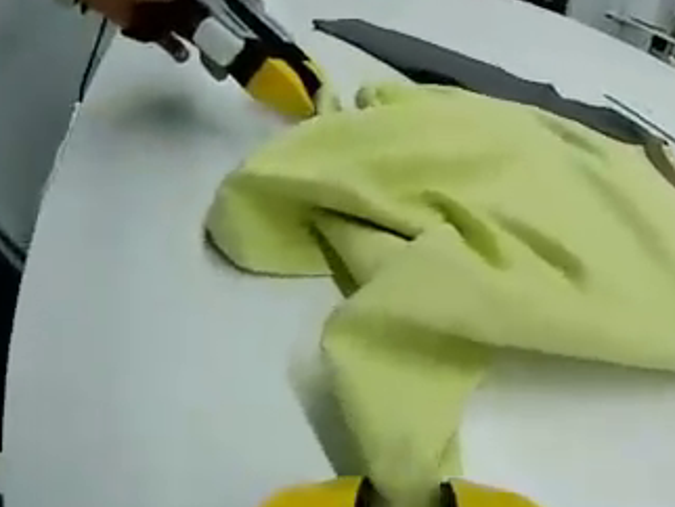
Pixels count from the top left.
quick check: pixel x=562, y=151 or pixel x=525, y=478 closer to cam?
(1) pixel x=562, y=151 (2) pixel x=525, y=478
(2) pixel x=525, y=478
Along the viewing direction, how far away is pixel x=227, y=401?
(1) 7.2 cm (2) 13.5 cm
(2) 13.5 cm
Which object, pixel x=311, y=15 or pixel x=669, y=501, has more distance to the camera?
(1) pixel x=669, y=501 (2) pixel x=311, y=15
(2) pixel x=311, y=15
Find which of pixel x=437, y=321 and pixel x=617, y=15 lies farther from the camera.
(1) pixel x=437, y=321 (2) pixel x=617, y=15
(2) pixel x=617, y=15
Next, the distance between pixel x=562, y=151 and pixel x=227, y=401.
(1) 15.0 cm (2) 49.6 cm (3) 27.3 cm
(3) 27.3 cm
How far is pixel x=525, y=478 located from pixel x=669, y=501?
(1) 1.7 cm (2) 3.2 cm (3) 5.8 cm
(3) 5.8 cm
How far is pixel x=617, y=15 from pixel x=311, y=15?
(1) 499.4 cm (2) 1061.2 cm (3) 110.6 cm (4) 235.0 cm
(4) 235.0 cm
